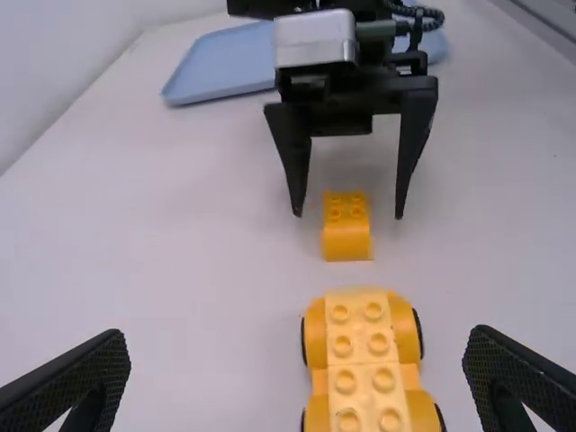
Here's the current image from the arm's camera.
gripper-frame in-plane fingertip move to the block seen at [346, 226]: 3.4 cm right, then 3.5 cm down
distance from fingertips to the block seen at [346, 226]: 14.8 cm
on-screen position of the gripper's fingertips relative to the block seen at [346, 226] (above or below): below
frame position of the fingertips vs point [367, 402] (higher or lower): higher
